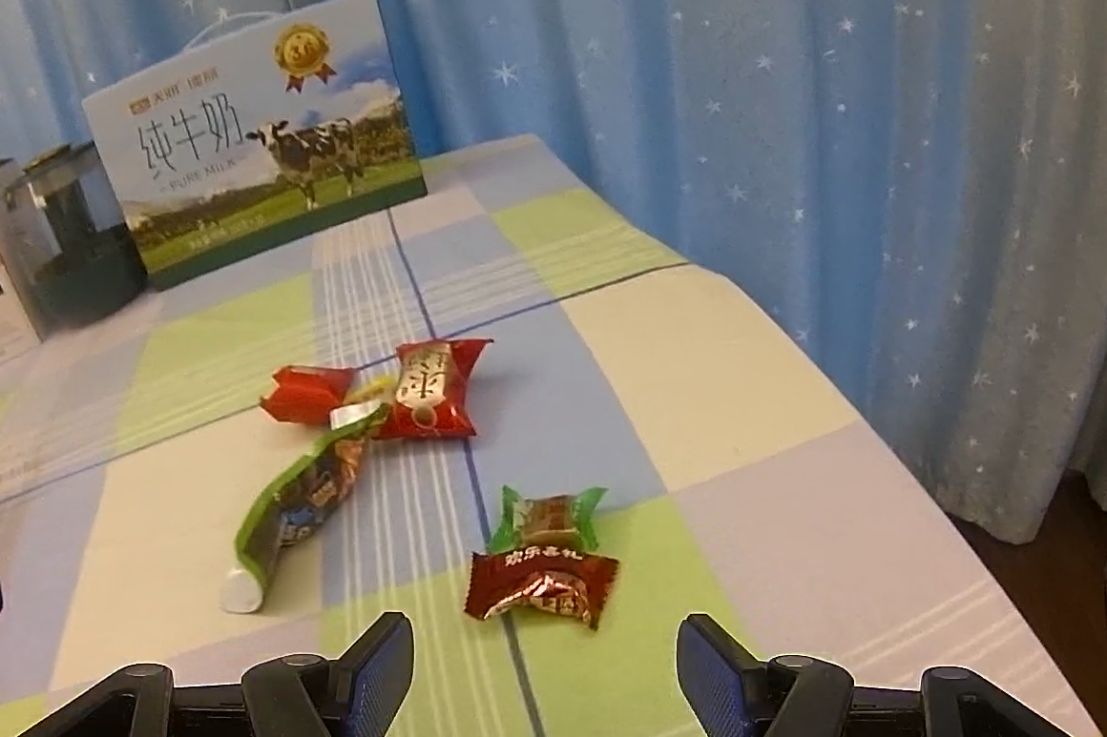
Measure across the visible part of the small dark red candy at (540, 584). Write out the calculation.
Physical span: about 5.1 cm
Endpoints: (470, 578), (610, 590)
Span in pixels = sqrt((610 - 470)^2 + (590 - 578)^2) = 141 px
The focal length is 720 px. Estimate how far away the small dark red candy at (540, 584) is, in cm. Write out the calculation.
Distance = focal length * physical span / span in pixels = 720 * 5.1 / 141 = 26.0 cm
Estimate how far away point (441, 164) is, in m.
0.693
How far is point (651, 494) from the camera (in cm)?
29.3
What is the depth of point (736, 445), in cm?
30.4
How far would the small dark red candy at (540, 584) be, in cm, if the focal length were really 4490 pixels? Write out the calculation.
Distance = focal length * physical span / span in pixels = 4490 * 5.1 / 141 = 162.4 cm
